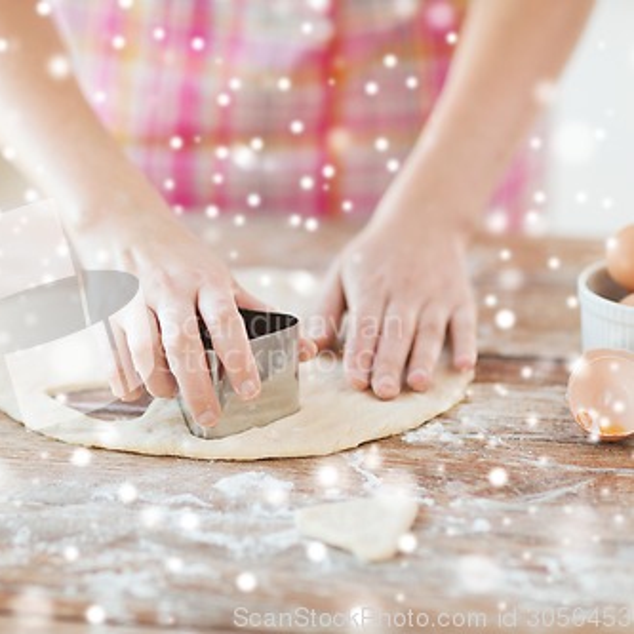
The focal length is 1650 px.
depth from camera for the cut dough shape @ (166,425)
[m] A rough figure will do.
The cut dough shape @ (166,425) sits about 0.92 metres away.
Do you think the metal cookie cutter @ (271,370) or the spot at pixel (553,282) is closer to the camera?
The metal cookie cutter @ (271,370) is in front.
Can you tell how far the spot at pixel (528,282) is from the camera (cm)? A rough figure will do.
The camera is 114 centimetres from the spot at pixel (528,282).
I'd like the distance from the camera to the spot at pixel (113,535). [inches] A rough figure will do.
32 inches.
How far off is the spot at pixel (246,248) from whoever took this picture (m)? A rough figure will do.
It's about 1.21 metres away.
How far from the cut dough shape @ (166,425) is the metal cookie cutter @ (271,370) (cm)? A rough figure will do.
I get 7 centimetres.
